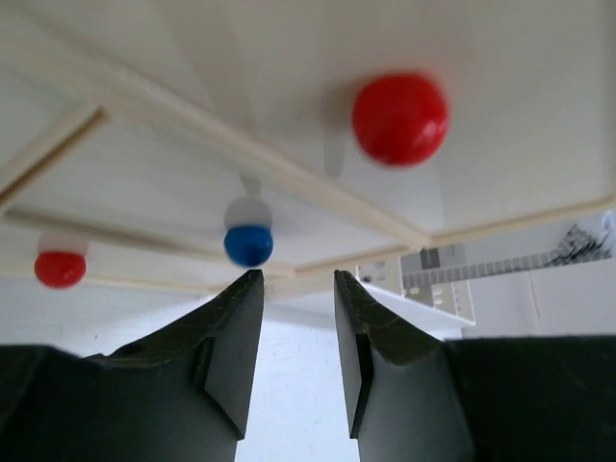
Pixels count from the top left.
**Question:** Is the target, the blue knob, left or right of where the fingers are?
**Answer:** left

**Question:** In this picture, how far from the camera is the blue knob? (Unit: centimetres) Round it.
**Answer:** 14 centimetres

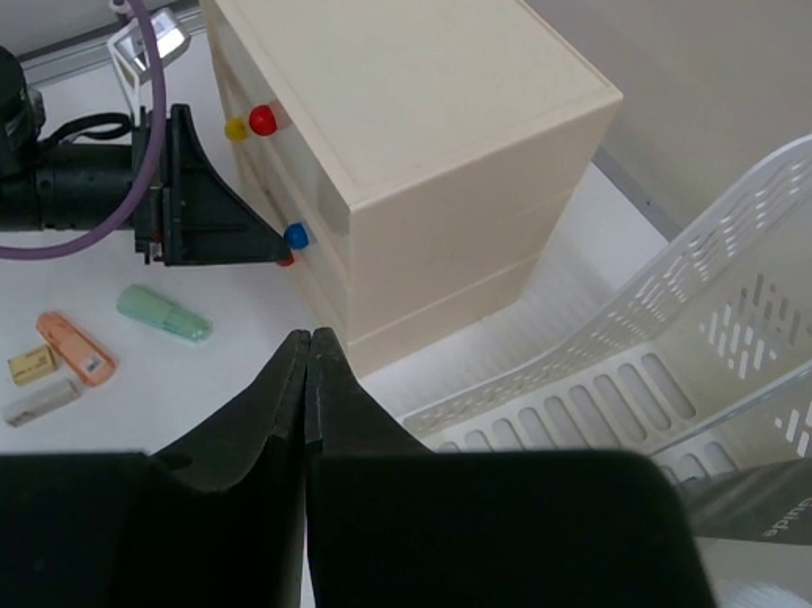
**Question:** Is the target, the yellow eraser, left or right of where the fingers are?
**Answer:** left

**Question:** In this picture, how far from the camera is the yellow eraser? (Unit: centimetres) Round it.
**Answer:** 50 centimetres

